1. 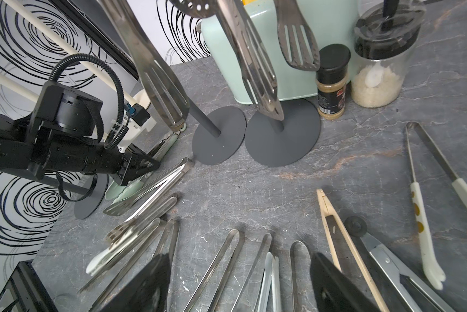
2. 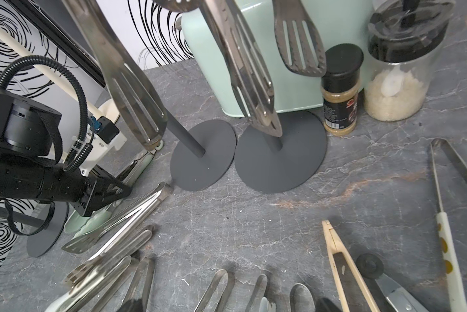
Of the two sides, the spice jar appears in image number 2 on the right.
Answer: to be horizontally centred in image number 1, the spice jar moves left.
